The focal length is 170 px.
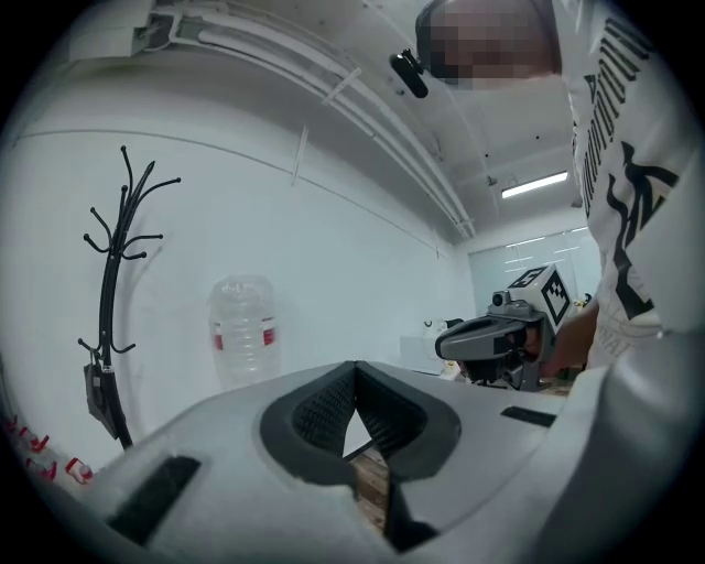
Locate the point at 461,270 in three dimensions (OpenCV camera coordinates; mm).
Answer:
(2399, -256, 3325)

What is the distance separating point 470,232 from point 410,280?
242.6 cm

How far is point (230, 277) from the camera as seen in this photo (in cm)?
52.6

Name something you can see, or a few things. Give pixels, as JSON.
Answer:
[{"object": "coat stand", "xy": [110, 288]}]

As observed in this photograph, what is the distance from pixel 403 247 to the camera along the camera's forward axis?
179.9 cm

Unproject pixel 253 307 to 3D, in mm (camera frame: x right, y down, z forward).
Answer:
(-361, 95, 548)

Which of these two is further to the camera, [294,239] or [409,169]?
[409,169]

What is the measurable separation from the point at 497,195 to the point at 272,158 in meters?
3.509

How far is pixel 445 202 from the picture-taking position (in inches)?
80.72

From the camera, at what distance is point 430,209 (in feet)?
8.768

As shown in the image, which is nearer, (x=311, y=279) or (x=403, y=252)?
(x=311, y=279)

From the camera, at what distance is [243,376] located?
0.505 meters

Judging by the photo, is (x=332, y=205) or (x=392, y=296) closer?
(x=332, y=205)

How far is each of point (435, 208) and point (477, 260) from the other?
4.912 ft

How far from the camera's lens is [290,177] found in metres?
1.009

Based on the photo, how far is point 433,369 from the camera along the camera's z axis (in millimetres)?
932

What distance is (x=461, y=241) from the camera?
336.7cm

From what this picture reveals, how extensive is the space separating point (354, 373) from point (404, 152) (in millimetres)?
1951
